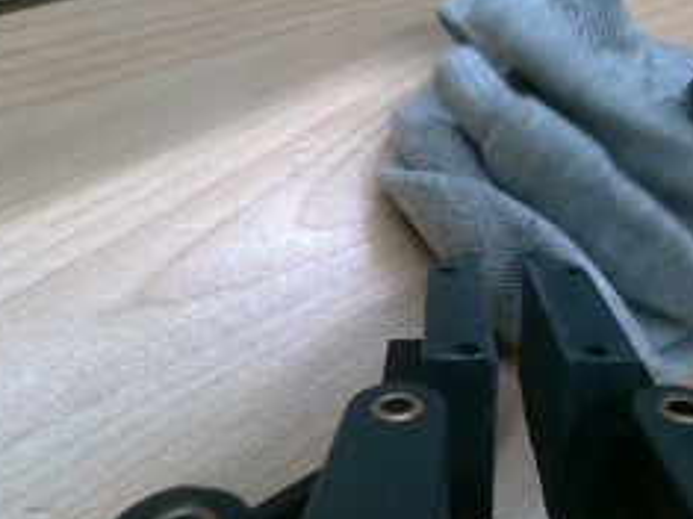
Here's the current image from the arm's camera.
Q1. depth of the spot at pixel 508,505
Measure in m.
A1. I'd estimate 0.100 m.

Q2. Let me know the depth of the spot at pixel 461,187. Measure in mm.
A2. Approximately 99 mm.

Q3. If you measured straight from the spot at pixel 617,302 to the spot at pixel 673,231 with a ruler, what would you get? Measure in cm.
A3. About 1.4 cm apart.

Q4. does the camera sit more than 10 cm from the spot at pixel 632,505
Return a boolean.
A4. False

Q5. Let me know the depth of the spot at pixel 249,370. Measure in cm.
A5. 10.6 cm.

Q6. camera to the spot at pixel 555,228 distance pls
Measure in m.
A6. Depth: 0.095 m.

